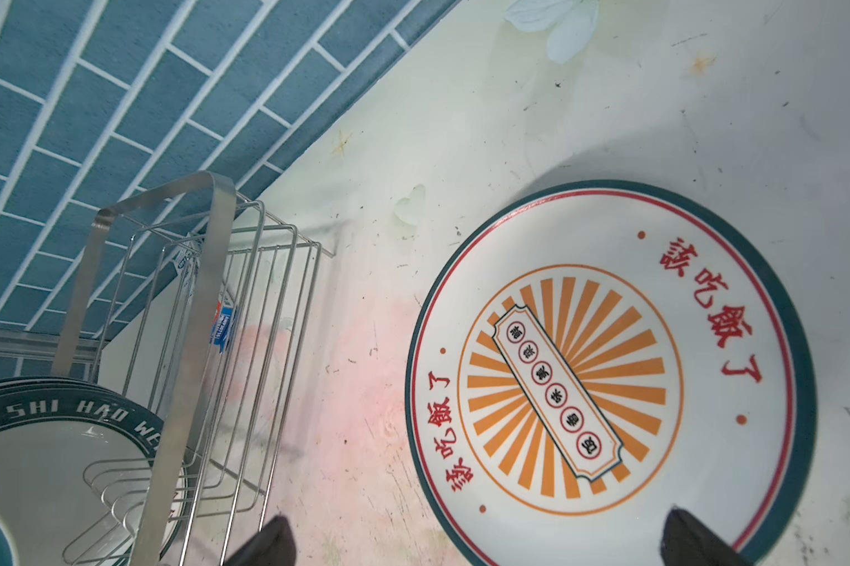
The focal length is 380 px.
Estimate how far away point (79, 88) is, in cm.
34.4
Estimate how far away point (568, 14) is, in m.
0.261
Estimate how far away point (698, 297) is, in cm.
15.6
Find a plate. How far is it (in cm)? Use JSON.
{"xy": [611, 370], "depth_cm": 17.2}
